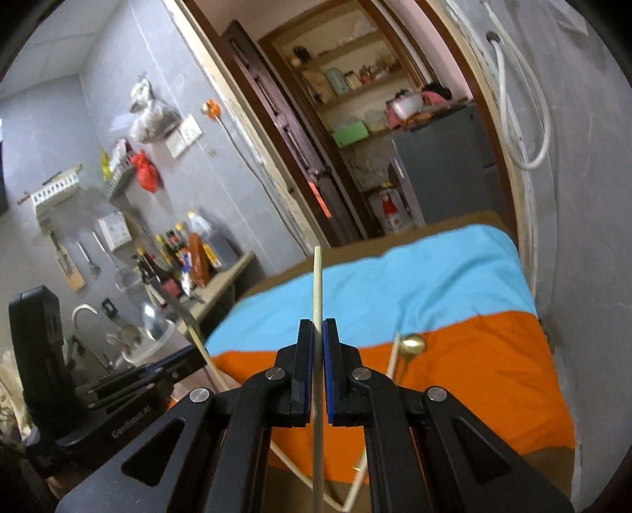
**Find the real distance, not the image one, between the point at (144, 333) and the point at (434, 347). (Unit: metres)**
It comes to 0.400 metres.

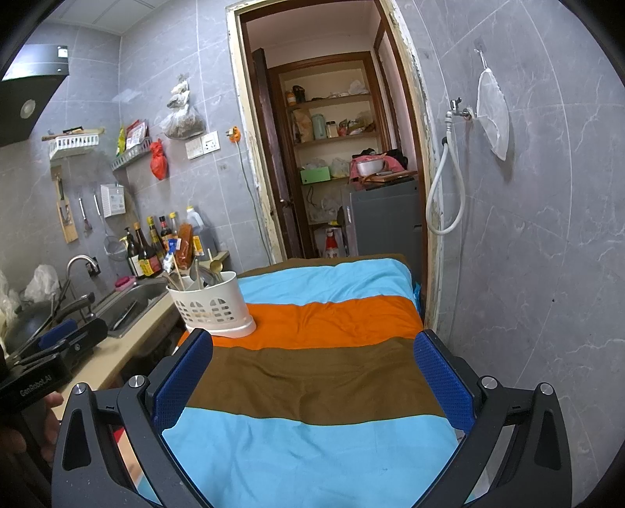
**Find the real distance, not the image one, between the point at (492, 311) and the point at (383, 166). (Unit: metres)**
It comes to 1.157 metres.

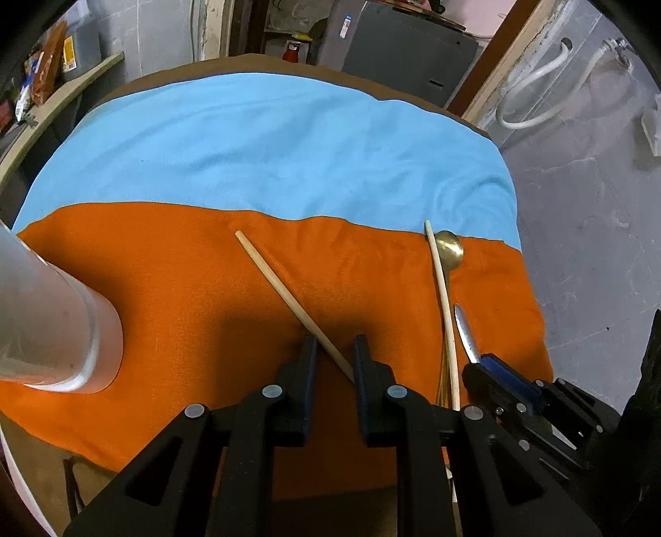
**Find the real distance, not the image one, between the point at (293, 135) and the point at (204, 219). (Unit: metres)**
It comes to 0.090 metres.

